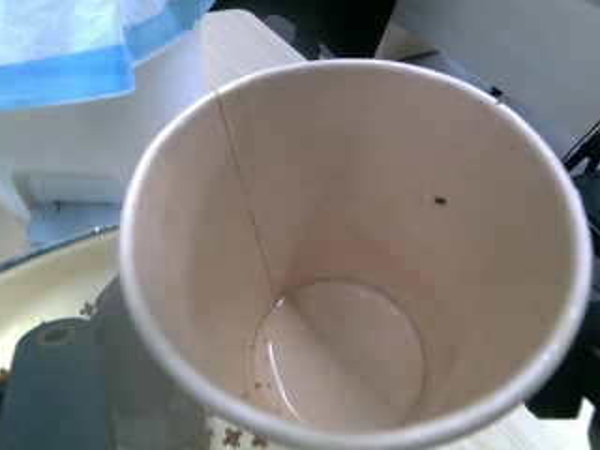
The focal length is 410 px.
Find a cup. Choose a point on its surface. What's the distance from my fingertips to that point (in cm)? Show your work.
Where the fingertips would meet: at (324, 248), depth ~ 11.2 cm
Cup: at (353, 254), depth ~ 15.8 cm
Forward = object depth - fingertip depth = 15.8 - 11.2 = 4.6 cm
Right of the fingertips ~ 1.5 cm
Down from the fingertips ~ 0.5 cm
Distance = sqrt(forward**2 + right**2 + down**2) = sqrt(4.6**2 + 1.5**2 + 0.5**2) = 4.9 cm
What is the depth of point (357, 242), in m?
0.152
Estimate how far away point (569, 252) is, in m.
0.066
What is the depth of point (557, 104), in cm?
134.7
